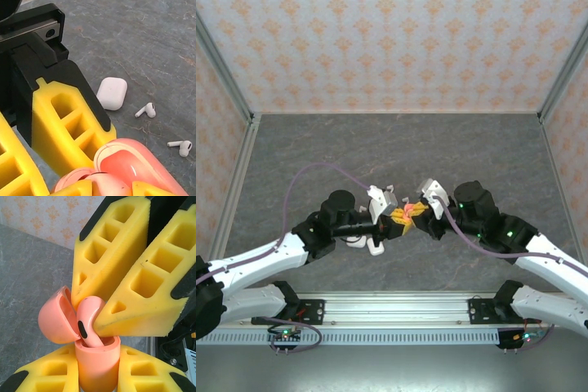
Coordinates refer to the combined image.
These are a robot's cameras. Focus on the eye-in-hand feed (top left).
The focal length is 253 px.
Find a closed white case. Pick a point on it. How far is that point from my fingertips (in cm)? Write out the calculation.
Where the fingertips would meet: pixel (115, 193), depth ~ 9.3 cm
Closed white case: pixel (113, 93), depth ~ 40.1 cm
Ahead = object depth - fingertip depth = 40.1 - 9.3 = 30.8 cm
Right of the fingertips ~ -0.2 cm
Down from the fingertips ~ -4.4 cm
Straight-line distance = sqrt(ahead**2 + right**2 + down**2) = sqrt(30.8**2 + (-0.2)**2 + (-4.4)**2) = 31.1 cm
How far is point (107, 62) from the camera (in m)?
0.469
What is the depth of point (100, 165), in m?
0.097
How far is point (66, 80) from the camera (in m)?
0.116
